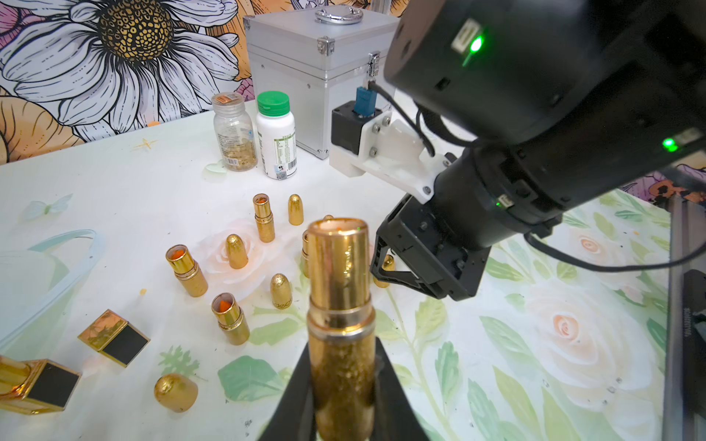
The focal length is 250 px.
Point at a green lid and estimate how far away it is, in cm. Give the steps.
Location: (273, 101)
Edges: (257, 105), (289, 102)
Size in the image = √((289 - 257)² + (105 - 102)²) = 32 px
Actual size ≈ 3.8 cm
Depth = focal length · actual size / size in the image = 250 · 3.8 / 32 = 29.7 cm
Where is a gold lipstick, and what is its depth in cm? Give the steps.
Location: (342, 414)
Edges: (308, 329), (374, 329)
Size in the image = 374 - 308 = 66 px
Actual size ≈ 1.6 cm
Depth = focal length · actual size / size in the image = 250 · 1.6 / 66 = 6.1 cm
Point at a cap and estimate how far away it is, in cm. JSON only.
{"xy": [236, 251], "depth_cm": 26.1}
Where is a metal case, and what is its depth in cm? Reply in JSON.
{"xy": [312, 58], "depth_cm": 33.2}
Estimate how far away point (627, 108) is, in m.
0.087
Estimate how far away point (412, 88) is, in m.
0.091
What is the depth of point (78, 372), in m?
0.200
